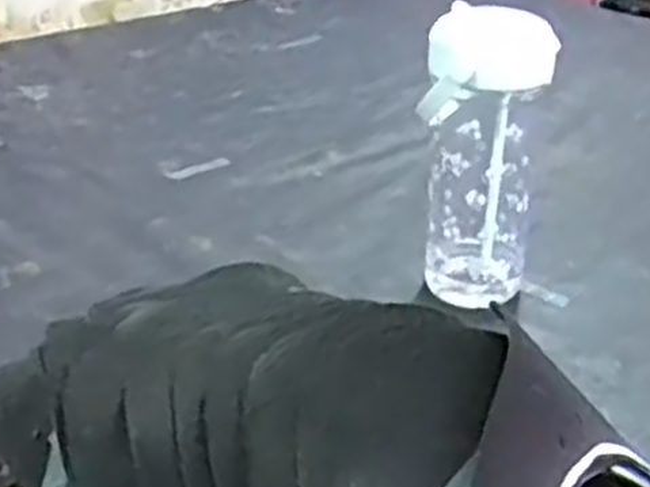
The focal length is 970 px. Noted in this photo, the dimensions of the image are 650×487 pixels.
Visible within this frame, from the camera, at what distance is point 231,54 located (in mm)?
1269

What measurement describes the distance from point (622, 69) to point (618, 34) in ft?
0.588

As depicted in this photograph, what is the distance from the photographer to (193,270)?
0.790 m

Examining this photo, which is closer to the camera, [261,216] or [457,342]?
[457,342]

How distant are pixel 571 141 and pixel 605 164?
4.5cm

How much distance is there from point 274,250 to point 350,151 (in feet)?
0.734

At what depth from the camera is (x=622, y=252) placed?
824 millimetres

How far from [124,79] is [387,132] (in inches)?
14.22

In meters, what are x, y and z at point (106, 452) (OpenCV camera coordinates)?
(-0.101, 0.097, 0.461)

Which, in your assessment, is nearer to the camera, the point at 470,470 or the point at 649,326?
the point at 470,470

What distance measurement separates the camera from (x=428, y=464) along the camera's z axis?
0.395 meters

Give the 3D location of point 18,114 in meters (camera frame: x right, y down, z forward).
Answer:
(-0.323, -0.137, 1.065)

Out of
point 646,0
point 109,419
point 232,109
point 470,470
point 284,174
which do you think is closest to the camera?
point 470,470

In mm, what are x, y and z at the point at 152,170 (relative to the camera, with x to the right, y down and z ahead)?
(-165, -70, 953)

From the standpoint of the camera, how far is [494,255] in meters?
0.751

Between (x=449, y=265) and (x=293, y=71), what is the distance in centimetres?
53.1

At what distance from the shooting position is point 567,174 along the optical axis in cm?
98.8

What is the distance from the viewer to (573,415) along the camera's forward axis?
41.7 centimetres

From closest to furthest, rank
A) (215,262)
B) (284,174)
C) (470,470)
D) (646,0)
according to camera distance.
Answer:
(470,470) → (215,262) → (284,174) → (646,0)

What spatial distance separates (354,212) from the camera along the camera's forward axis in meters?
0.889

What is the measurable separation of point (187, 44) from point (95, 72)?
14.8cm

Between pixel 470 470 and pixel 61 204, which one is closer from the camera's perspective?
pixel 470 470

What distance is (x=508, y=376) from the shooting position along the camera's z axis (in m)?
0.402
